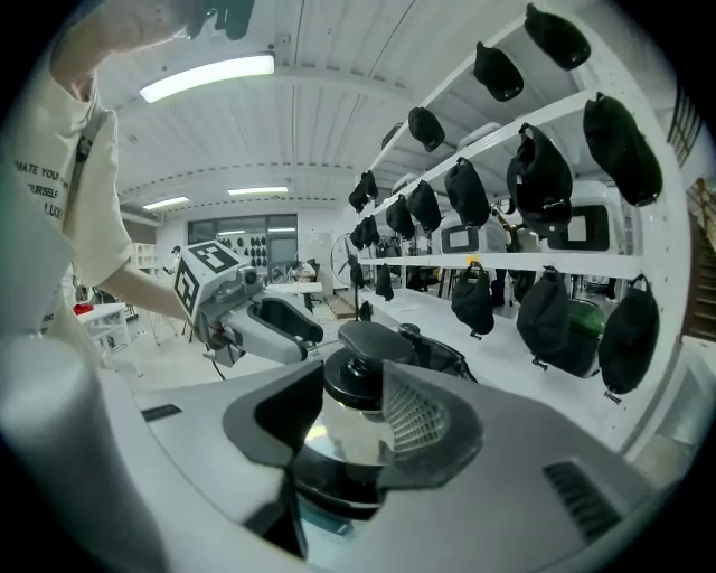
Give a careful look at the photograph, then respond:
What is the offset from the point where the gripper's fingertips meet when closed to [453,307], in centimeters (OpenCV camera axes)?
(37.3, 4.0, 47.1)

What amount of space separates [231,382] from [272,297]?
183mm

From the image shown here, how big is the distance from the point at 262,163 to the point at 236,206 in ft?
7.08

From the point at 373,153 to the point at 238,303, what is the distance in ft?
10.74

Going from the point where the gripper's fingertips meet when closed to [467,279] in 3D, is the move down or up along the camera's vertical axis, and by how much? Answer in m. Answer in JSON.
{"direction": "up", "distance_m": 0.064}

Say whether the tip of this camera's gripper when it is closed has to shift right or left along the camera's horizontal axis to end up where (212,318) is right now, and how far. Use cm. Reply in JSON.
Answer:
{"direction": "left", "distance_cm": 14.7}

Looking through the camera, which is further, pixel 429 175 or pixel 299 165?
pixel 299 165

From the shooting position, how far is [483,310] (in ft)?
1.61

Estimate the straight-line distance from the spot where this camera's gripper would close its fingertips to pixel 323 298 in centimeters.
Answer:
445.5

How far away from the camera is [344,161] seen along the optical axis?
2.77 m

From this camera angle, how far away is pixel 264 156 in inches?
88.83

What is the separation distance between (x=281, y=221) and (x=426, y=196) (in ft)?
15.41

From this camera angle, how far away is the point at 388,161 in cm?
121.4

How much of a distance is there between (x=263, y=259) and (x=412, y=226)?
4659mm

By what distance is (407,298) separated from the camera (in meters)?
1.57

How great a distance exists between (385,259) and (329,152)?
7.984ft

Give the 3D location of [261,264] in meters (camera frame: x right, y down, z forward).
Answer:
(-2.712, -0.503, 4.486)

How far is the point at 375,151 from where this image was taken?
2.45 m

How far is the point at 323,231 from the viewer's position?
454.6 cm

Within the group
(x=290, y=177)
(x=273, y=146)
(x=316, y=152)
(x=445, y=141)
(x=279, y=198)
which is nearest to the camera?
(x=445, y=141)

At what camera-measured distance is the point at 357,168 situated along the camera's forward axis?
3008 mm

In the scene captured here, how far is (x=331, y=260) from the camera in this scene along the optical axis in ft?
14.57

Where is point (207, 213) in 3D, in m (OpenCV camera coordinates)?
(-4.126, -1.924, 3.630)

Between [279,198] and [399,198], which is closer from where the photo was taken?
[399,198]

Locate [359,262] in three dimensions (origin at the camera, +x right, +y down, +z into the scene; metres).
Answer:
(0.044, -0.217, 1.844)

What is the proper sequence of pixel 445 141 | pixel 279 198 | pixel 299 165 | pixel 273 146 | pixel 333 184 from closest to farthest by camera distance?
pixel 445 141, pixel 273 146, pixel 299 165, pixel 333 184, pixel 279 198

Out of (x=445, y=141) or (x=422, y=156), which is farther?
(x=422, y=156)
